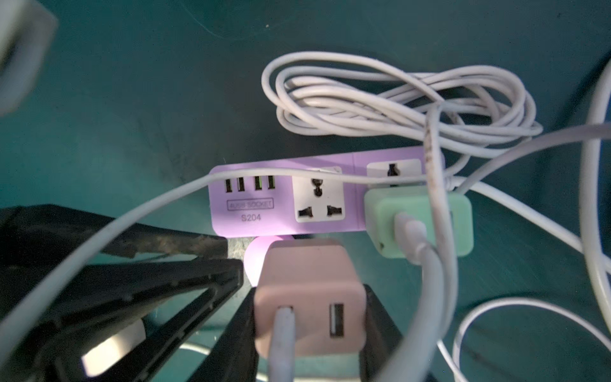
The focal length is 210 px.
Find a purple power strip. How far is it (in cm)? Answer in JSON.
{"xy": [253, 206], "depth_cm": 14.8}
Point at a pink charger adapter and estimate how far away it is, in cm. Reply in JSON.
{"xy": [308, 280], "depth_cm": 8.6}
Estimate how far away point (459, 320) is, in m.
0.167
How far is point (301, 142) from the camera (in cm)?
17.5
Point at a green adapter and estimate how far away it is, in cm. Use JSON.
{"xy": [389, 201], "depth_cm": 10.9}
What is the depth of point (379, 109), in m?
0.128
